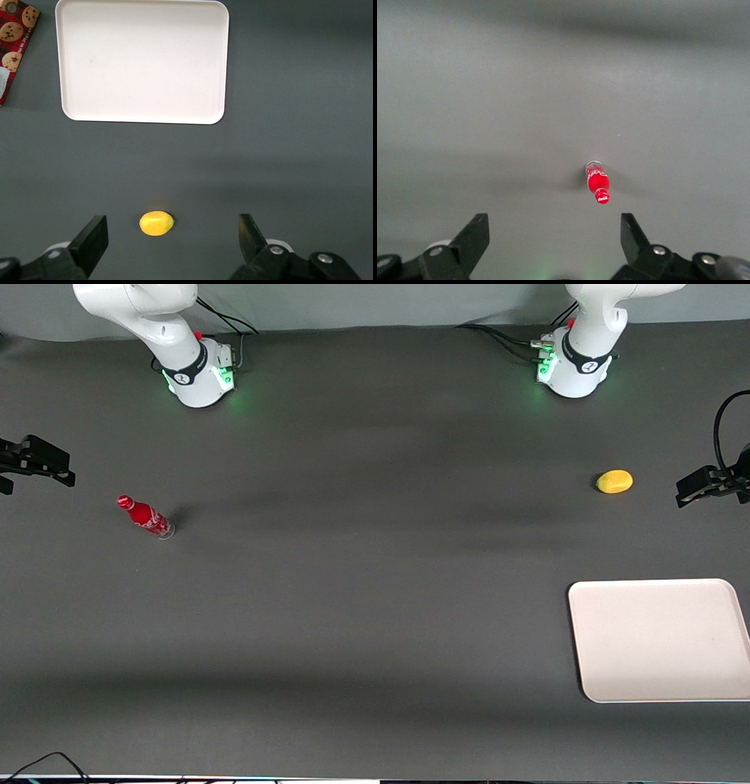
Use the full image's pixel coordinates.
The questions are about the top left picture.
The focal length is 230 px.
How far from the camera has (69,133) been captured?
0.544m

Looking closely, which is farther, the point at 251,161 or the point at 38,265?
the point at 251,161

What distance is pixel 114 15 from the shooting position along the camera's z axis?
0.493 metres

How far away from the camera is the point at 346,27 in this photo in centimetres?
49.1

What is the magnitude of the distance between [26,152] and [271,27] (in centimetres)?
64.8

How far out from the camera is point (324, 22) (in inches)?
19.28

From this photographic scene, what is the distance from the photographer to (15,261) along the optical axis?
0.100 metres

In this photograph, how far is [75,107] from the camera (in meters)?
0.532

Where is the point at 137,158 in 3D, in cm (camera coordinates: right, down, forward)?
(-12.3, 3.6, 55.1)

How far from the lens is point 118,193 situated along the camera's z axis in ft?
1.865

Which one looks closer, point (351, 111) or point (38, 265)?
point (38, 265)

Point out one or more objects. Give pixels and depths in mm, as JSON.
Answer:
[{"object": "fruit", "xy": [157, 223], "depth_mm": 541}]

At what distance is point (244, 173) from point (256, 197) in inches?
2.77

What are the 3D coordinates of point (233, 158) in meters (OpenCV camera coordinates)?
(0.109, 0.038, 0.547)

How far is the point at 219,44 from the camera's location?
50.1 cm

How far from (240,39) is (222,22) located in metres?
0.052

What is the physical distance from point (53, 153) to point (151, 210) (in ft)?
0.921
